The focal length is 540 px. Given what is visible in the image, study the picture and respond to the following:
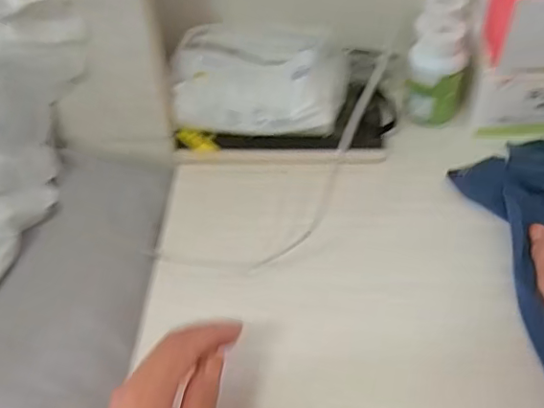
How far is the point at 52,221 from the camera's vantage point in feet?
1.62

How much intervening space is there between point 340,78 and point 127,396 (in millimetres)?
359

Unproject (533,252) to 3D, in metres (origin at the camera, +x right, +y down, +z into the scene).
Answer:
(0.213, 0.039, 0.442)

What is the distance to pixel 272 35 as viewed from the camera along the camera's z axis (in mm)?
568

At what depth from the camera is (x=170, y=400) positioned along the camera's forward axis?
318 millimetres

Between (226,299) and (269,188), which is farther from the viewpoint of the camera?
(269,188)

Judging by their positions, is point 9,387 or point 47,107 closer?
point 9,387

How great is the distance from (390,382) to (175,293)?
0.19 meters

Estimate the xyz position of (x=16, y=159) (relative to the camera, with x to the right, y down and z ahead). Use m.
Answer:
(-0.229, -0.040, 0.487)

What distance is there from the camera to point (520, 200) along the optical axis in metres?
0.47

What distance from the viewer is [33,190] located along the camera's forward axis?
1.618 feet

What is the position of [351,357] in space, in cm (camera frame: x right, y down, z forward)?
(6.3, 12.3, 43.4)

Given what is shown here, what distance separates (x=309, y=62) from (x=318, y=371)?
0.29 meters

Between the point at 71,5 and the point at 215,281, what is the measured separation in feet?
0.89

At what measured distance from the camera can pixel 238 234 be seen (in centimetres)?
50.6

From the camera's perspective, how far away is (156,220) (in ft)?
1.68

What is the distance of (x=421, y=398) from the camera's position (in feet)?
1.37

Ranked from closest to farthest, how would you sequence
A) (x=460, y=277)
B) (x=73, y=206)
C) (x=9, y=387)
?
(x=9, y=387), (x=460, y=277), (x=73, y=206)

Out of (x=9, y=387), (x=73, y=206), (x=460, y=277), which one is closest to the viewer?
(x=9, y=387)

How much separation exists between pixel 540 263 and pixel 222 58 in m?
0.35

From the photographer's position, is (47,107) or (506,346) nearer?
(506,346)

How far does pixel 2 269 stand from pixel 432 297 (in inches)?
14.34

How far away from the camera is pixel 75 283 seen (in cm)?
46.1
